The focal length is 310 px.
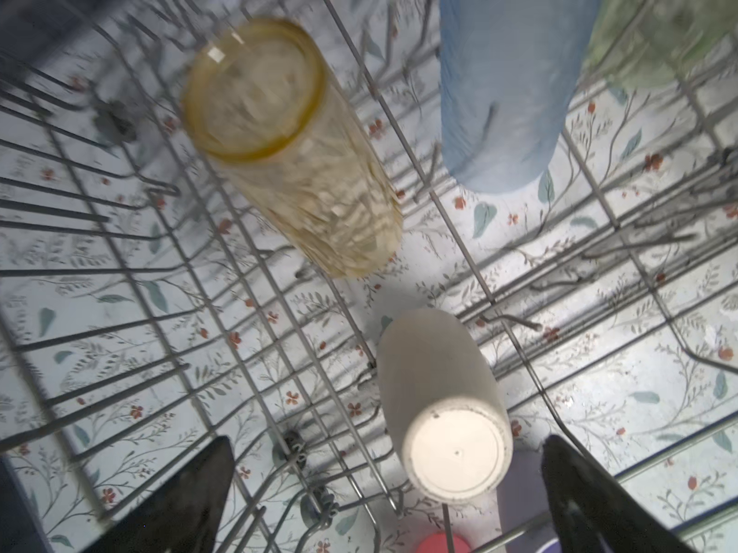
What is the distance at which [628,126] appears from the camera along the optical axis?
0.832ft

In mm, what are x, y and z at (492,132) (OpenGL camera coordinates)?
(71, 76, -173)

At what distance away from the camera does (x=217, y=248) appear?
0.32 meters

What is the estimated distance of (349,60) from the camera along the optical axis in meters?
0.29

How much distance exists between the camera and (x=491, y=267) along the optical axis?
0.902 ft

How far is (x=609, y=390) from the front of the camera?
10.30 inches

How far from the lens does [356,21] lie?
11.34 inches

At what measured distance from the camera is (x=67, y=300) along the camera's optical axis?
34.3 cm

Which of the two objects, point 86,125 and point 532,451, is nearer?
point 532,451

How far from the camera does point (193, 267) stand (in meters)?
0.32

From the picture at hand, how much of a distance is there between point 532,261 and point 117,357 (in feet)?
1.38

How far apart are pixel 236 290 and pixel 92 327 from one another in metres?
0.17

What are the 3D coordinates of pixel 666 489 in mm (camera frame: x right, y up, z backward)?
(261, -174, -256)

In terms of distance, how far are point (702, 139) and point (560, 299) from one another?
17.0 centimetres

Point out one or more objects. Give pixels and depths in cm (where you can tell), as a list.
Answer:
- green cup (652, 43): 18.3 cm
- pink cups (441, 543)
- blue cup (504, 95): 14.9 cm
- lilac cup (520, 488): 22.1 cm
- amber cup (288, 143): 11.6 cm

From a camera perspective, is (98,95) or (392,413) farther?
(98,95)

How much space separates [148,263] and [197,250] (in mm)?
55

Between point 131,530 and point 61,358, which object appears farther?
point 61,358
